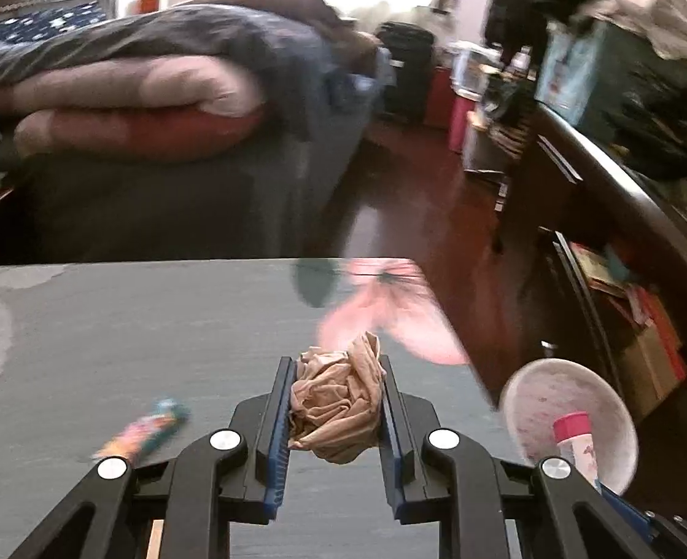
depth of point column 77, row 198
57.6 cm, roughly.
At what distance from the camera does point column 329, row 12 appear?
About 61.1 cm.
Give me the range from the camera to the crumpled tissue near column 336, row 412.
It's about 9.8 cm away.
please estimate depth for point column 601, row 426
The camera is 42.1 cm from point column 601, row 426.
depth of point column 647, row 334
Looks like 59.4 cm.
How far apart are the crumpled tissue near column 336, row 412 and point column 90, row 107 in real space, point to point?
They're about 67.2 cm apart.
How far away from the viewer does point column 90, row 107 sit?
I'd estimate 49.0 cm.
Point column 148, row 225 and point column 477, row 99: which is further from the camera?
It's point column 477, row 99.
